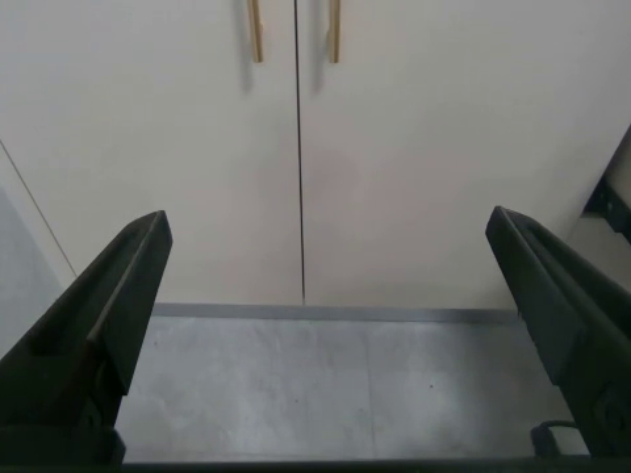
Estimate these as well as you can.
Is it the point at (x=531, y=57) or the point at (x=251, y=227) that's farther from the camera?
1. the point at (x=251, y=227) 2. the point at (x=531, y=57)

1. the point at (x=251, y=227)

Which is closest to the camera between the point at (x=467, y=187) and the point at (x=285, y=392)?
1. the point at (x=467, y=187) 2. the point at (x=285, y=392)

1. the point at (x=467, y=187)

please estimate depth for the point at (x=276, y=268)
1. 0.206 m 2. 0.373 m 3. 0.676 m

3. 0.676 m

Give me the range from the camera to the point at (x=40, y=246).
1. 0.330 m 2. 0.639 m

2. 0.639 m

For this image, determine the depth of the point at (x=158, y=392).
1. 1.660 m 2. 0.754 m 3. 0.508 m 4. 1.119 m

2. 0.754 m

Between the point at (x=40, y=246) and the point at (x=251, y=227), how far is it?
1. 0.122 m 2. 0.202 m 3. 0.550 m 4. 0.333 m

4. 0.333 m

how far apart the point at (x=285, y=392) and the point at (x=158, y=392)
1. 0.229 m 2. 0.123 m

1. 0.229 m

